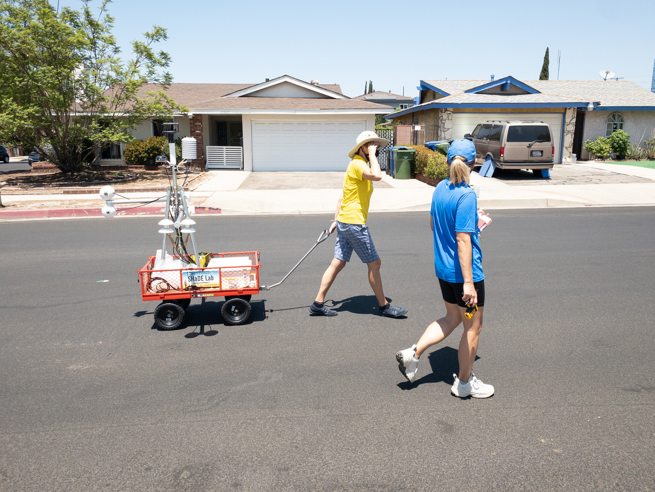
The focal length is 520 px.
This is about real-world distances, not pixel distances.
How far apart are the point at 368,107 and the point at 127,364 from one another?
756 inches

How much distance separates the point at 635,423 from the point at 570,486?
3.04 feet

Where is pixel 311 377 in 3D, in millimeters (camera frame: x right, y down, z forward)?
(-126, 1042, 4125)

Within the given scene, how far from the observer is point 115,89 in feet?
77.4

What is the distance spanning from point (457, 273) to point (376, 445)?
4.13 ft

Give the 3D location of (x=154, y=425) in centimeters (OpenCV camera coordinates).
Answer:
(-115, 119, 345)

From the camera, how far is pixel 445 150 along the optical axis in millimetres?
19359

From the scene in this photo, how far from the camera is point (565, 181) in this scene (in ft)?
57.6

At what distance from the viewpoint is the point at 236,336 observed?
197 inches

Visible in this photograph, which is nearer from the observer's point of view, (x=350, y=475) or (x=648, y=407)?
(x=350, y=475)

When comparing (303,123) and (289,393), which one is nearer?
(289,393)

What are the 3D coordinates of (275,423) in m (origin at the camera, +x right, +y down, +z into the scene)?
(-0.35, 1.18, 3.48)

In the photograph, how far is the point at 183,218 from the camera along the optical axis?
7750 mm

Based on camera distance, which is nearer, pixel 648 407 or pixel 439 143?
pixel 648 407

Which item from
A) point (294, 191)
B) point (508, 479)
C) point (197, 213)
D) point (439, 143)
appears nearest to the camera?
point (508, 479)

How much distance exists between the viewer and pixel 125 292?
6.40 m

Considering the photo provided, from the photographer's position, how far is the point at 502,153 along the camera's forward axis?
57.4 feet

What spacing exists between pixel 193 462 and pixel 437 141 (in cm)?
2039

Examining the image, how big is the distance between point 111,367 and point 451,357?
2.89 m

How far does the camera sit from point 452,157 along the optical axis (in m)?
3.61

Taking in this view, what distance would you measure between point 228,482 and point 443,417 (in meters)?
1.50

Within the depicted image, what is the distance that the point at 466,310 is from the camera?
3.56 meters

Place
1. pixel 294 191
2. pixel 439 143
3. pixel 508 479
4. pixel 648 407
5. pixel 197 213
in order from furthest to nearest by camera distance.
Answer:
pixel 439 143 > pixel 294 191 > pixel 197 213 > pixel 648 407 > pixel 508 479
